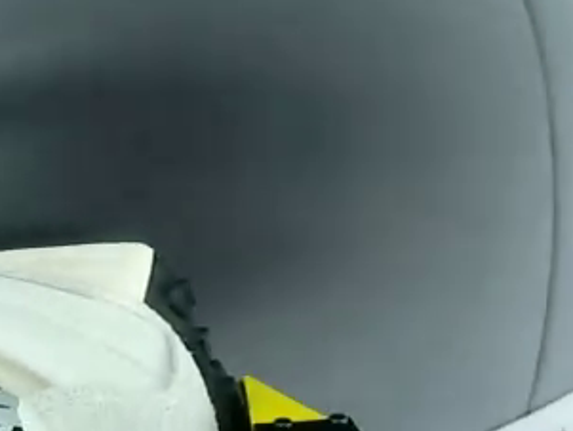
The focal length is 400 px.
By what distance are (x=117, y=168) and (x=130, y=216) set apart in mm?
23

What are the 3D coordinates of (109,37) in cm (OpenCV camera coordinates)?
(-8.0, -8.6, 16.3)

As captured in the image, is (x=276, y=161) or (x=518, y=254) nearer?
(x=276, y=161)

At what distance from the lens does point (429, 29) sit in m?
0.213

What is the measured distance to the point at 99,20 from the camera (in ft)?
0.530

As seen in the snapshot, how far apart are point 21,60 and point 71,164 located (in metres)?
0.060

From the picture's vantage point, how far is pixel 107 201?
0.167m

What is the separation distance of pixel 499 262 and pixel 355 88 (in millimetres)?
144

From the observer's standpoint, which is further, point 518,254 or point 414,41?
point 518,254

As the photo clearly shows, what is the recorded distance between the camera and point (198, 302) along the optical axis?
181 mm

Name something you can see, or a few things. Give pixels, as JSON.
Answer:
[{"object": "heel wall", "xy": [115, 426]}]

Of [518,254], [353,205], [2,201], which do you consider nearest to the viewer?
[2,201]

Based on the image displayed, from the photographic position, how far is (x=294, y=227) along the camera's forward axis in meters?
0.193

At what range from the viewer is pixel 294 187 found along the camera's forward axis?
0.630 ft

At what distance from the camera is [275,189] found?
0.621 feet

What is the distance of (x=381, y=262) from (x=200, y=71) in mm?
131

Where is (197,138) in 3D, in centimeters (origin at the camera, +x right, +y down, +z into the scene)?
(-4.0, -3.5, 17.8)

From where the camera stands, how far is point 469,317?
0.753 ft
